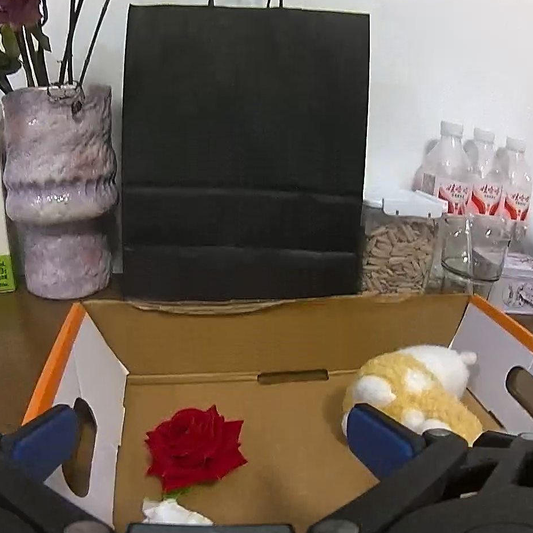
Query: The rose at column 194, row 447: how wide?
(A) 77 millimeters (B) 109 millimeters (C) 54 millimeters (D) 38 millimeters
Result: C
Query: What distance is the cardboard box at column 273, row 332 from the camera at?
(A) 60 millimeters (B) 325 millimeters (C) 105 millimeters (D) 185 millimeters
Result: B
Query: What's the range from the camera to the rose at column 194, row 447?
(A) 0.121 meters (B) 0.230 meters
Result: B
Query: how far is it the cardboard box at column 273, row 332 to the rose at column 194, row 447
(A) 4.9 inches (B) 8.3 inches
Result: A
